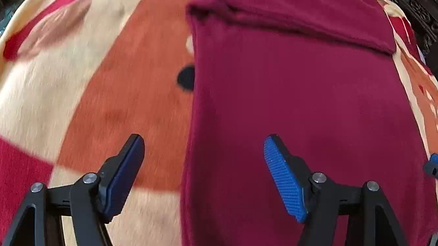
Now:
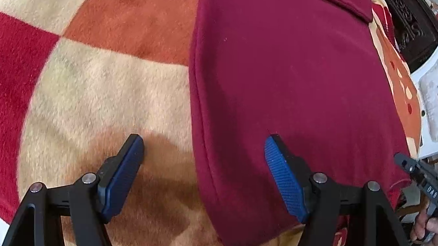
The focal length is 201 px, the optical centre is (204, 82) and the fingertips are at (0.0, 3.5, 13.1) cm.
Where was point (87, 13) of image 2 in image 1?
[75, 135]
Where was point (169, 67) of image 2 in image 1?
[163, 199]
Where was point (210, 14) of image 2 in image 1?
[207, 112]
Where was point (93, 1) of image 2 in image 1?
[79, 120]
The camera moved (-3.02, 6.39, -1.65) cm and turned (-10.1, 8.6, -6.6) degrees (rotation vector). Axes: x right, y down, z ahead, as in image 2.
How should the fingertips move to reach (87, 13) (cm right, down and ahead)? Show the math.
Same point in image 1: (75, 135)
Lens distortion: too large to triangulate
Estimated depth ≈ 13.6 cm
Right of the camera ≈ -9.5 cm
Down from the camera ≈ -5.7 cm
Offset = (right, down, depth) - fingertips = (-9.5, -5.7, 13.6) - (0.0, 3.5, 13.1) = (-9.5, -9.2, 0.5) cm
Between the fingers? no
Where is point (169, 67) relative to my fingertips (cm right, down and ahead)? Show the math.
Same point in image 1: (163, 199)
Lens distortion: too large to triangulate
Estimated depth ≈ 14.5 cm
Right of the camera = (x - centre x) * depth / focal length = (169 - 204) * 14.5 / 201 = -2.5 cm
Down from the camera = (y - centre y) * depth / focal length = (67 - 82) * 14.5 / 201 = -1.1 cm
Offset = (right, down, depth) - fingertips = (-2.5, -1.1, 14.5) - (0.0, 3.5, 13.1) = (-2.5, -4.6, 1.4) cm
Between the fingers? no
